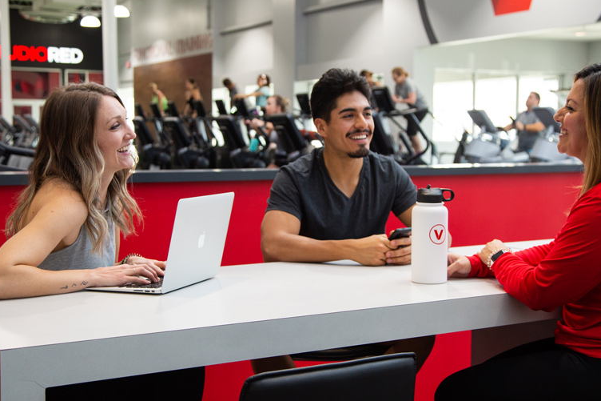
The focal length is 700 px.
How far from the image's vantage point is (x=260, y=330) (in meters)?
1.13

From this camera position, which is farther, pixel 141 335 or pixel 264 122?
pixel 264 122

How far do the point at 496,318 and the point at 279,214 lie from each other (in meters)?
0.76

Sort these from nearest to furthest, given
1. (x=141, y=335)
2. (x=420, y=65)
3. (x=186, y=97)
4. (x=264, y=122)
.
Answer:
1. (x=141, y=335)
2. (x=264, y=122)
3. (x=420, y=65)
4. (x=186, y=97)

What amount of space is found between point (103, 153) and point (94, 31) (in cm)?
1803

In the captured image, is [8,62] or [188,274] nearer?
[188,274]

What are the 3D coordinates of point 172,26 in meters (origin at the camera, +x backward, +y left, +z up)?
(-16.49, 2.99, 4.07)

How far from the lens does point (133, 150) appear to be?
1744mm

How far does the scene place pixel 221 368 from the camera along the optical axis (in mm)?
2324

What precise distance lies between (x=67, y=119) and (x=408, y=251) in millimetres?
875

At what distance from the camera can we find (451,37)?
10.3 m

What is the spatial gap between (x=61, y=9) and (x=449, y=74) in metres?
8.25

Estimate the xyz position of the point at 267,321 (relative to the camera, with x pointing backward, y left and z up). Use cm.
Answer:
(-114, 5, -20)

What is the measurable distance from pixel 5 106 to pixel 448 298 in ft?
40.0

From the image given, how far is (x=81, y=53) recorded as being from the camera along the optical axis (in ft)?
60.6

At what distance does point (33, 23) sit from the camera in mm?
17943

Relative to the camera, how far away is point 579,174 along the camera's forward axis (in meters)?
3.25

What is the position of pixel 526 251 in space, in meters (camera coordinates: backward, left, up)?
(-1.64, -0.54, -0.12)

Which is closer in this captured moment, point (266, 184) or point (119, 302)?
point (119, 302)

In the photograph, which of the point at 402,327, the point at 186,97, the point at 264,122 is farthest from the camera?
the point at 186,97

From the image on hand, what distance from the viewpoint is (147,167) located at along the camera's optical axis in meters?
9.86

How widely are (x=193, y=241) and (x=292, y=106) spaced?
11516mm

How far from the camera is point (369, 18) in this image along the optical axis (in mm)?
11411
